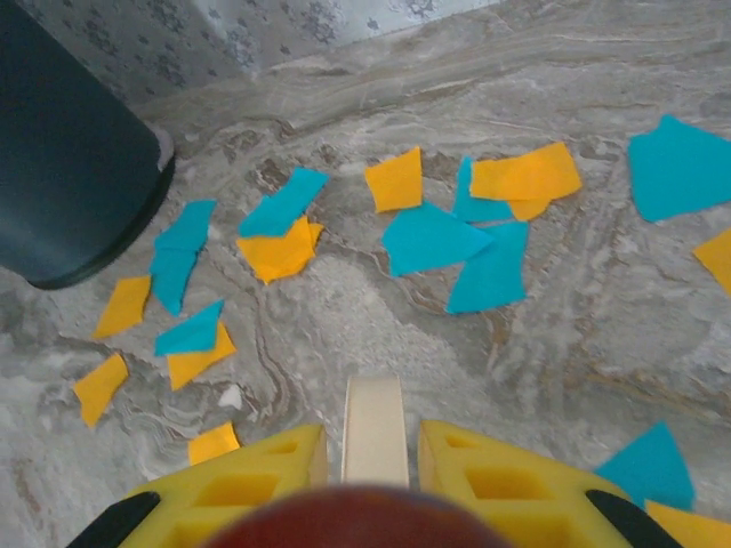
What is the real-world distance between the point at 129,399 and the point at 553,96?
428mm

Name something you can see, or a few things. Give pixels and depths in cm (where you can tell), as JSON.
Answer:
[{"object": "brush", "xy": [375, 428]}, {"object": "scraps", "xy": [396, 180], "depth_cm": 37.5}]

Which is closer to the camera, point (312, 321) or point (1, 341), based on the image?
point (312, 321)

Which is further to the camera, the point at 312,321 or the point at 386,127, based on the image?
the point at 386,127

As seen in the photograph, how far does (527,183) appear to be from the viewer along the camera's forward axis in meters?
0.323

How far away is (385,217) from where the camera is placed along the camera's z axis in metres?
0.360

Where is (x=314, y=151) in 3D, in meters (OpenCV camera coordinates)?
(-0.052, -0.121, 0.439)

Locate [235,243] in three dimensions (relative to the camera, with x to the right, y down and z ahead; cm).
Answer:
(-12.3, -2.9, 41.7)

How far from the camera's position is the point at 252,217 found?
0.424 m

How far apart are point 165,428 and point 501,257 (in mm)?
282

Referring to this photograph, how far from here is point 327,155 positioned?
428mm

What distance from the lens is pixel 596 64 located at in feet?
1.160

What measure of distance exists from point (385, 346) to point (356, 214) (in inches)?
4.89

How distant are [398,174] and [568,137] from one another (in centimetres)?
13.4

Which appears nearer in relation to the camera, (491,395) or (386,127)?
(491,395)

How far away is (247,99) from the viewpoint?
54.0 centimetres

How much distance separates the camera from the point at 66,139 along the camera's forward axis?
0.417 meters

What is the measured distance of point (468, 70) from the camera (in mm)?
410
